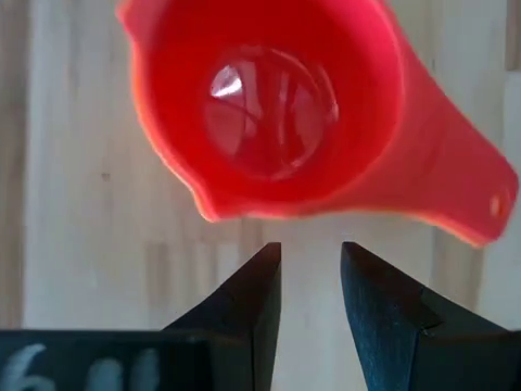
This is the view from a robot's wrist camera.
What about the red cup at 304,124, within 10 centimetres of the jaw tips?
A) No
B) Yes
B
